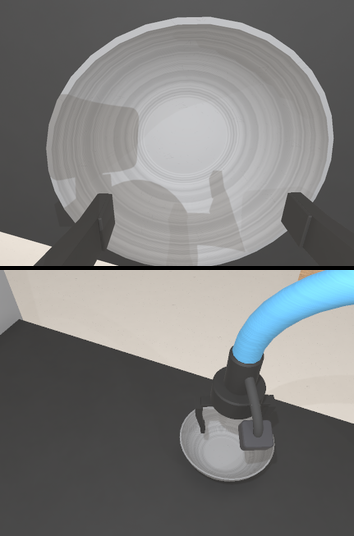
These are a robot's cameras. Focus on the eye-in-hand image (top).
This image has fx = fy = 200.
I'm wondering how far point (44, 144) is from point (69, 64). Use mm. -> 78
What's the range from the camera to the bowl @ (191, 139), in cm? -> 18.4
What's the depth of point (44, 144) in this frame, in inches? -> 7.3
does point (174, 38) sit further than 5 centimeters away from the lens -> yes
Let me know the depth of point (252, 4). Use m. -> 0.148
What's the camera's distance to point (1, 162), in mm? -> 190
